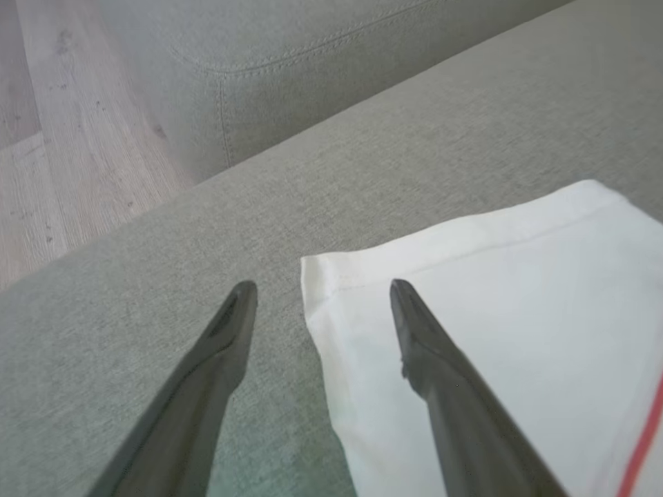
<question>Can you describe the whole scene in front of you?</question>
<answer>My two dark gripper fingers are open above a grey upholstered surface that looks like a sofa, with a white, red-striped cloth lying on it. Behind it is another grey upholstered section with a stitched seam, and a pale wood-look floor shows at the upper left.</answer>
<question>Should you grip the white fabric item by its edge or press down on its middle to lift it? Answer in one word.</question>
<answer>Edge</answer>
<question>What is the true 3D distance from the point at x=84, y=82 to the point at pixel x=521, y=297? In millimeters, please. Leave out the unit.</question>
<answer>1082</answer>
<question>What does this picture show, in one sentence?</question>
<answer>A white cloth with a red stripe lies on a grey fabric surface, with two dark gripper fingers reaching in from the bottom of the view.</answer>
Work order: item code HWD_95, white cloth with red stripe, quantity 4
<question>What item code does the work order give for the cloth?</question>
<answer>HWD_95</answer>
